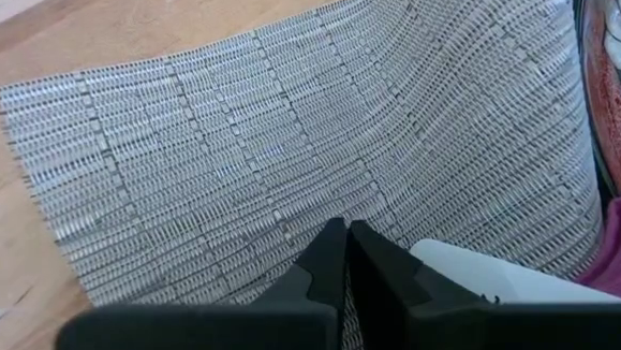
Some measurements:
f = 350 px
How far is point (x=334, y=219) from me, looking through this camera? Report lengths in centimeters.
10.4 centimeters
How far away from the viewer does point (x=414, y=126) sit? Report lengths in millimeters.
115 millimeters
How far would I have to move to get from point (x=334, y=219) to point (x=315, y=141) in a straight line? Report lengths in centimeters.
2.5 centimeters
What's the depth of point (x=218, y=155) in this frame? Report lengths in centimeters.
10.3 centimeters
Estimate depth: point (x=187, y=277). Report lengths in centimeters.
9.5 centimeters
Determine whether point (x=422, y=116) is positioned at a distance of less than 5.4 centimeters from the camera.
no
